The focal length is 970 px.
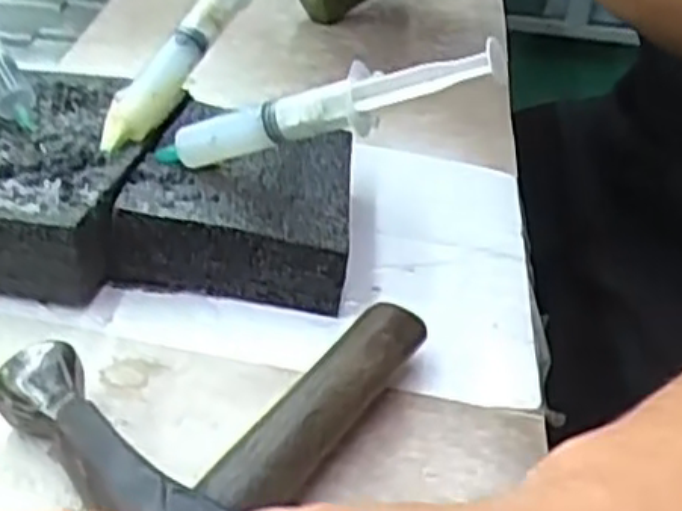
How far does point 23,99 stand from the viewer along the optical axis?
409 millimetres

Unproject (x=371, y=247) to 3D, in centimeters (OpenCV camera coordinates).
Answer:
(1.3, -0.3, 40.3)

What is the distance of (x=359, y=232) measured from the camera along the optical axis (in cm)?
40.9

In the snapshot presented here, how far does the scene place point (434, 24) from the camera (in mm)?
663

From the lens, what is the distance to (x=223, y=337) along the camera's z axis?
13.93 inches

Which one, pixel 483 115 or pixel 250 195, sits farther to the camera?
pixel 483 115

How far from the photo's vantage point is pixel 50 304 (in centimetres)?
35.7

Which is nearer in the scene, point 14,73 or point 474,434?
point 474,434

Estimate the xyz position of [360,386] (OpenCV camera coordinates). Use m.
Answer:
(0.006, 0.042, 0.310)

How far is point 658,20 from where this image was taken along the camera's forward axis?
1.837 feet

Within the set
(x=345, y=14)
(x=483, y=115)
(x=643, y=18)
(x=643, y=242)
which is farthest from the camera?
(x=643, y=242)

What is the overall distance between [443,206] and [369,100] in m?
0.171

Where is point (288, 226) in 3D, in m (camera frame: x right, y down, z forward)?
(-0.019, -0.011, 0.357)

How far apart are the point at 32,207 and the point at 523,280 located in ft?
0.639

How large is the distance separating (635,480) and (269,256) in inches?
7.44

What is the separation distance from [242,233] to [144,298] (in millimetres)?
47

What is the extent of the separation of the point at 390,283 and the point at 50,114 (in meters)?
0.164

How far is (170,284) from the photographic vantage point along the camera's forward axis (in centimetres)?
37.0

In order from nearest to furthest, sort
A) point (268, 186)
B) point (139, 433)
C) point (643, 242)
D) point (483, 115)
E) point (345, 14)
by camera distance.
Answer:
point (139, 433), point (268, 186), point (483, 115), point (345, 14), point (643, 242)

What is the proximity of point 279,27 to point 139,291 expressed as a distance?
0.947ft

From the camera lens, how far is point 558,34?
2653mm

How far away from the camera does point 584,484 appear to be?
0.193 meters

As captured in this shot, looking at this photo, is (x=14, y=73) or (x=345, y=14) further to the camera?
(x=345, y=14)
